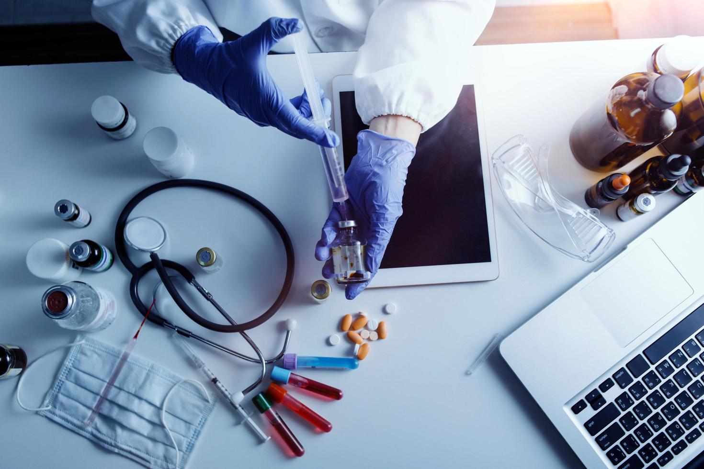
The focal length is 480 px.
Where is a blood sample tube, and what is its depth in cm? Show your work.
Position in the image: (318, 362)
Opposite edges: (284, 361), (358, 363)
Apparent size = √((358 - 284)² + (363 - 361)²) = 74 px
Real size ≈ 8.3 cm
Depth = focal length · real size / apparent size = 480 · 8.3 / 74 = 53.8 cm
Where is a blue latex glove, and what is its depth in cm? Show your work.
Position in the image: (370, 199)
Opposite edges: (345, 295), (390, 137)
Apparent size = √((390 - 345)² + (295 - 137)²) = 164 px
Real size ≈ 18.4 cm
Depth = focal length · real size / apparent size = 480 · 18.4 / 164 = 53.9 cm
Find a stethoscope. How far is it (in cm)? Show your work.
Position in the image: (193, 280)
Opposite edges: (130, 200), (279, 356)
Apparent size = √((279 - 130)² + (356 - 200)²) = 216 px
Real size ≈ 24.2 cm
Depth = focal length · real size / apparent size = 480 · 24.2 / 216 = 53.8 cm
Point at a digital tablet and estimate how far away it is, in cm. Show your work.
Position in the image: (436, 195)
Opposite edges: (349, 75), (459, 280)
Apparent size = √((459 - 349)² + (280 - 75)²) = 233 px
Real size ≈ 27.5 cm
Depth = focal length · real size / apparent size = 480 · 27.5 / 233 = 56.7 cm
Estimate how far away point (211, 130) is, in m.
0.58
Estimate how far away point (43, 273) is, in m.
0.52
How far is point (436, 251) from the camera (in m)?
0.56
